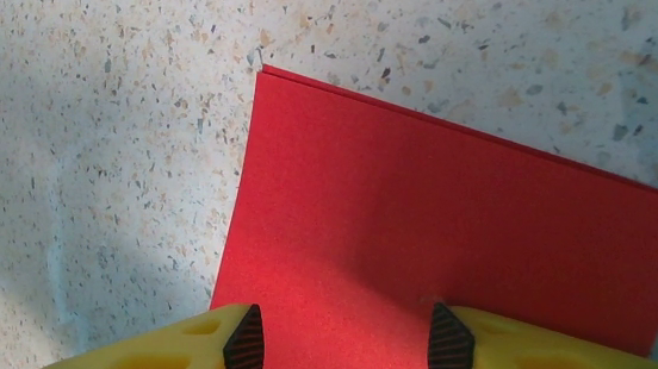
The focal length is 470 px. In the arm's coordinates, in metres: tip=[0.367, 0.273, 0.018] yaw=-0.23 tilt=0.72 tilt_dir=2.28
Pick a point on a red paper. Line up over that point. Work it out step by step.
Red paper: pixel (379, 210)
Going straight down, the gripper lands at: (375, 311)
Offset right in the image: about 0.002 m
Offset up in the image: about 0.022 m
Image right, in the arm's axes = (cos(yaw), sin(yaw)) = (cos(-0.23), sin(-0.23)) = (0.974, -0.228)
Image up, in the arm's axes = (-sin(yaw), cos(yaw)) = (0.228, 0.974)
Move = offset right * image right + offset up * image up = 0.002 * (0.974, -0.228) + 0.022 * (0.228, 0.974) = (0.007, 0.021) m
Target = tip + move = (0.367, 0.273) + (0.007, 0.021) = (0.374, 0.294) m
Distance to move = sqrt(0.007^2 + 0.021^2) = 0.022 m
Already lined up (within 0.02 m)? 0.022 >= 0.02, so no
